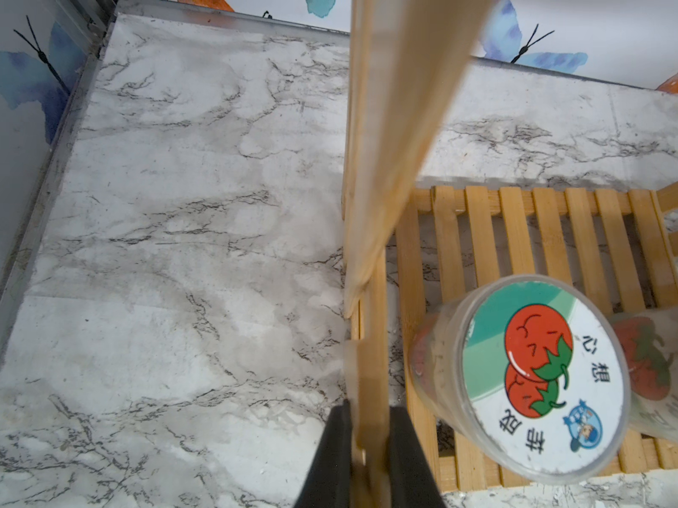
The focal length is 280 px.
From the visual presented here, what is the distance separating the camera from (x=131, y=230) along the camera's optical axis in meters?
0.243

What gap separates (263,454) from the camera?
203mm

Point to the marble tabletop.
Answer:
[176,220]

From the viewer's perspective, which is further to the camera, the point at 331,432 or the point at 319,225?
the point at 319,225

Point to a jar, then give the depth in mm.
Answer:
(540, 382), 111 mm

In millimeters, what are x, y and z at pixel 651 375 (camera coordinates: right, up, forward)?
(184, -67, 149)

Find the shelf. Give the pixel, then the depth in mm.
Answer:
[523, 233], 224 mm

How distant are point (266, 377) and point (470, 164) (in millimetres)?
249

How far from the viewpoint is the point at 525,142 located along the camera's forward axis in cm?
27.0

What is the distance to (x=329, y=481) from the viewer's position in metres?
0.063

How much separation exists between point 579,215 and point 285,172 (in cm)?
26.0

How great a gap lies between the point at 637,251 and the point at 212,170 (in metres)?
0.384

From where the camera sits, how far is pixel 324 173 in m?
0.258

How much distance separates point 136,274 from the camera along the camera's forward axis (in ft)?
0.769

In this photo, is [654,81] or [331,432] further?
[654,81]

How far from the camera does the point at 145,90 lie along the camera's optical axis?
27.6 centimetres

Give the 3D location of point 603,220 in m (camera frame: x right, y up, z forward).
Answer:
(0.234, 0.028, 0.230)

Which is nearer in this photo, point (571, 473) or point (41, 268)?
point (571, 473)

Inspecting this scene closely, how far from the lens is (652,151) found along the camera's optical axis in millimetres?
271

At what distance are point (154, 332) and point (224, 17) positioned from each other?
11.66 inches
